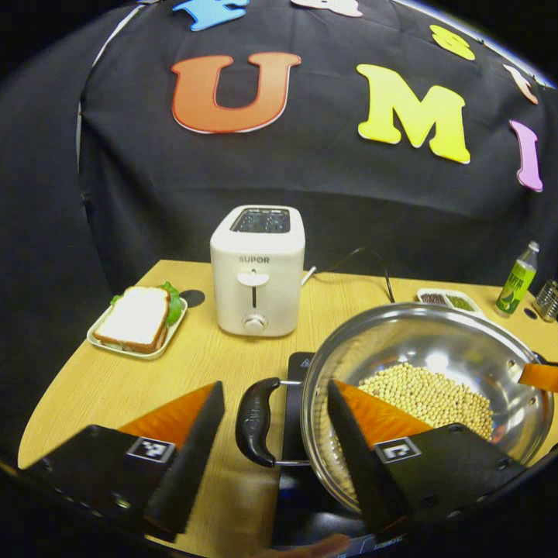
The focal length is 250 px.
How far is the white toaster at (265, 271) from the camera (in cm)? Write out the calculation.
True size ≈ 11.6 cm
Edge pixels: (211, 271), (303, 271)
Apparent size = 303 - 211 = 92 px
Distance = focal length · true size / apparent size = 250 · 11.6 / 92 = 31.5 cm
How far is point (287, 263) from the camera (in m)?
0.295
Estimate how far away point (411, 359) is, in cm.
23.4
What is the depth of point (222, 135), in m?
0.497
